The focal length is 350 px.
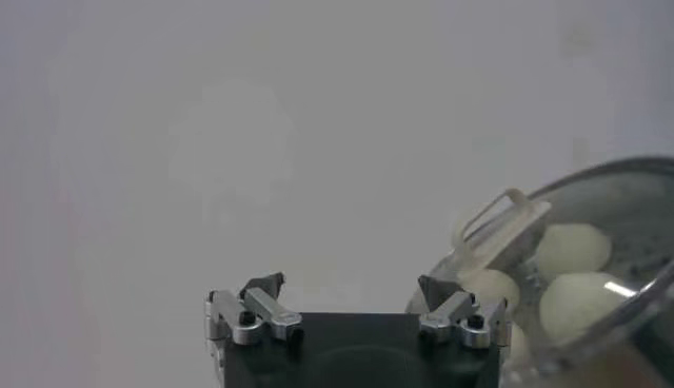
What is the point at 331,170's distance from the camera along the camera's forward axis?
64.6cm

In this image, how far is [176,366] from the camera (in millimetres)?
628

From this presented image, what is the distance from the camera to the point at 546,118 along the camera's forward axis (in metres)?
0.67

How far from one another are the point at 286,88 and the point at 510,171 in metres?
0.45

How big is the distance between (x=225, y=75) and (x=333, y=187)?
0.945 ft

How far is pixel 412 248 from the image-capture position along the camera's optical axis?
2.145 ft

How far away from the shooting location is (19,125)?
618 mm

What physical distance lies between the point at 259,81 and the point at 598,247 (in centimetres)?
57.3

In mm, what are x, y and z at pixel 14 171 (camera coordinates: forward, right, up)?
(616, -583, 43)

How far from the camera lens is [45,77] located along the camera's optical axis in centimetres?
62.5

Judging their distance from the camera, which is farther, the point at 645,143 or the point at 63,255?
the point at 645,143

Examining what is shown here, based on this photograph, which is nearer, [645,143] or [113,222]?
[113,222]

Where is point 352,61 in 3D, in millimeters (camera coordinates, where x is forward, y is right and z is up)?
(653, 26, 252)

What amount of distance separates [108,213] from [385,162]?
51.4cm

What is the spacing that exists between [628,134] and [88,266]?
3.453 feet

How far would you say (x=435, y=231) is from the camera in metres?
0.66

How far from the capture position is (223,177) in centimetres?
63.5

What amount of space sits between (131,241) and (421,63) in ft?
2.07

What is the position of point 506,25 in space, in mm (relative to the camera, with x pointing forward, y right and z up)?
(663, 323, 327)

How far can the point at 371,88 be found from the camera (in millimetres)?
653
